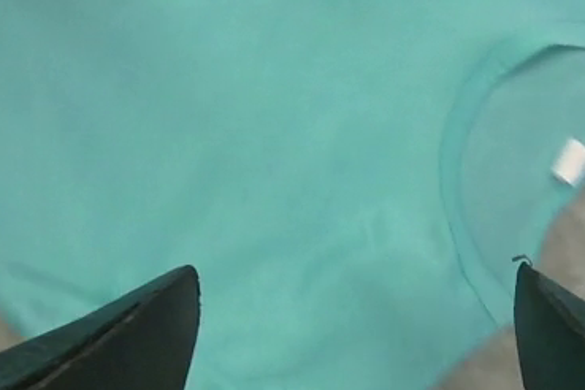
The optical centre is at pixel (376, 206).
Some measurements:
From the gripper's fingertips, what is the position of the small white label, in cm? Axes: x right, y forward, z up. (12.1, 20.9, 4.6)
